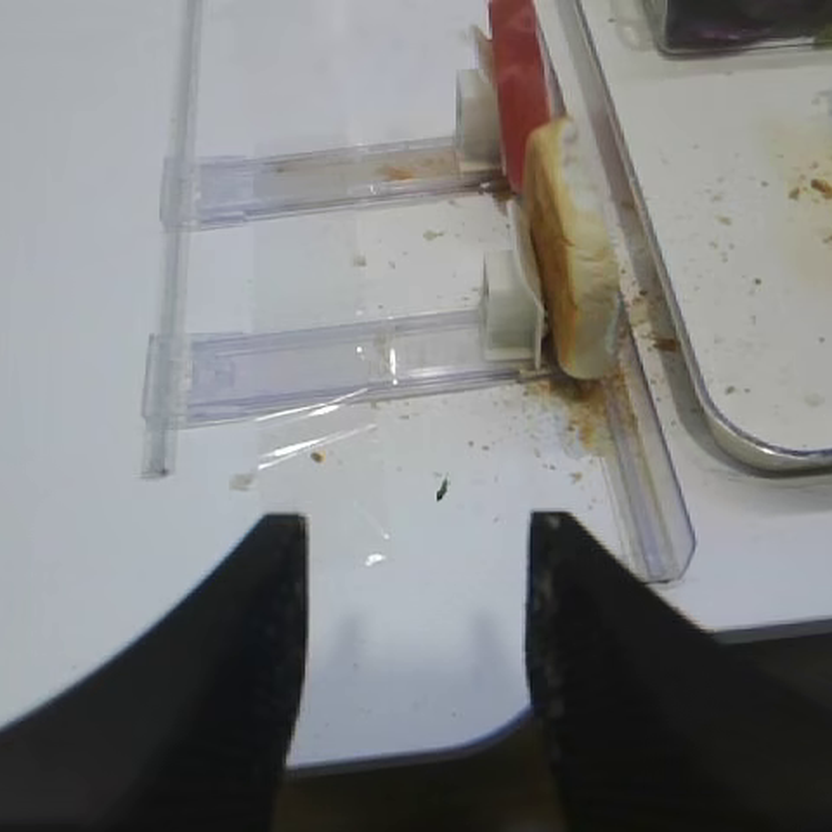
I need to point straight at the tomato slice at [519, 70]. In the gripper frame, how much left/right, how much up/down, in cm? Right 4.2 cm and up 6.0 cm
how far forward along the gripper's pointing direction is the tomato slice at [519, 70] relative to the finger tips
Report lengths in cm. 23.7 cm
